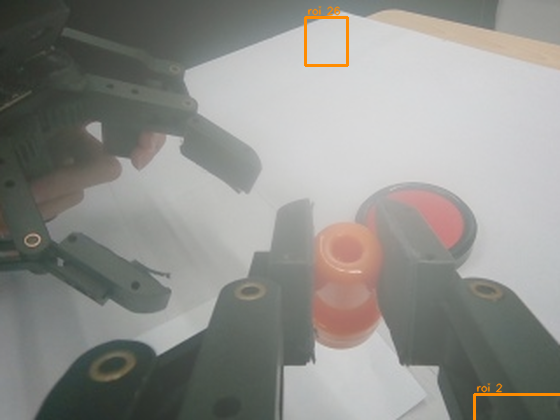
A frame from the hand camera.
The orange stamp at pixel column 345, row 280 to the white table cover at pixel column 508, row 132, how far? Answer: The distance is about 26.3 centimeters.
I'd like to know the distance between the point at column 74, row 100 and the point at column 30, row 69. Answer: I get 1.8 centimeters.
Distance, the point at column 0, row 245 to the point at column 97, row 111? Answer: Around 7.0 centimeters, point to point.
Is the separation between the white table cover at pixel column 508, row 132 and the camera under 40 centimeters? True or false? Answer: true
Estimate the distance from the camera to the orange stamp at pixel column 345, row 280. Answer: 8.7 centimeters or so.
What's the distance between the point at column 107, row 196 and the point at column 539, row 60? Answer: Somewhere around 44.7 centimeters.
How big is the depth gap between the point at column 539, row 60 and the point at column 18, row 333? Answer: Just about 14.6 centimeters.
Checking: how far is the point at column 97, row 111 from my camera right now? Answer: 17.6 centimeters.
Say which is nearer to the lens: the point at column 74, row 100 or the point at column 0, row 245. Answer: The point at column 0, row 245 is nearer.
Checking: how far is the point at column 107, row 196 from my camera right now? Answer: It's roughly 32.1 centimeters from the lens.
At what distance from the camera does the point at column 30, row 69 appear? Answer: 15.6 centimeters or so.
